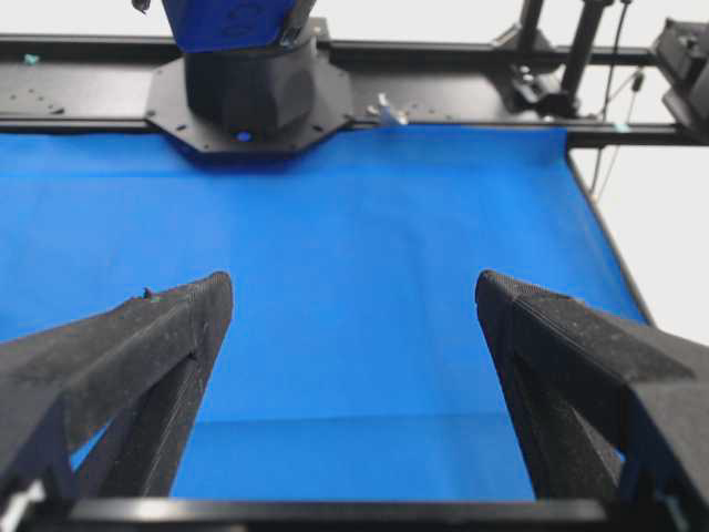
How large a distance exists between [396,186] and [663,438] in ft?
1.899

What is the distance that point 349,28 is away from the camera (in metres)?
0.894

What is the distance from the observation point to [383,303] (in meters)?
0.555

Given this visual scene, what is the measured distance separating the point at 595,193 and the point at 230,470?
0.435m

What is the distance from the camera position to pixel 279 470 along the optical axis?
0.448m

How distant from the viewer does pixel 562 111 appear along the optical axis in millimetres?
780

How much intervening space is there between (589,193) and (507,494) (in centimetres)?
33.3

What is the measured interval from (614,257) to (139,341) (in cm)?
56.3

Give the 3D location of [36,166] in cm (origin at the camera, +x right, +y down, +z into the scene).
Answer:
(-28.1, -8.7, 64.3)

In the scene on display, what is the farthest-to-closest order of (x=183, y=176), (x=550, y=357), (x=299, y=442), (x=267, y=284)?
(x=183, y=176)
(x=267, y=284)
(x=299, y=442)
(x=550, y=357)

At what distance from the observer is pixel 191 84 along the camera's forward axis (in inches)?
26.11

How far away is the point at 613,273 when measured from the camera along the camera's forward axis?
596 mm

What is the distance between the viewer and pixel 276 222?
0.612 meters

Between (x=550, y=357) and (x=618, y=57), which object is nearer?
(x=550, y=357)

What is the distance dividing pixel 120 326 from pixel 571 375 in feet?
0.243

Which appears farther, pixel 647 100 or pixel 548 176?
pixel 647 100

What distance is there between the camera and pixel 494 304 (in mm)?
150

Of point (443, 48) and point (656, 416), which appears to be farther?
point (443, 48)

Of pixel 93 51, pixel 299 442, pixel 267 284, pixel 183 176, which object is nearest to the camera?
pixel 299 442

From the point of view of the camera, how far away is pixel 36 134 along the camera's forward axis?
2.205 feet

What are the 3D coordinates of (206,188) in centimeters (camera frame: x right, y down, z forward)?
(-12.3, -6.6, 63.7)

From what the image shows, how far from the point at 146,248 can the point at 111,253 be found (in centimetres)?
2.8

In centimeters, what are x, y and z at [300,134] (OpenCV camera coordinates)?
(-4.0, -12.0, 66.6)
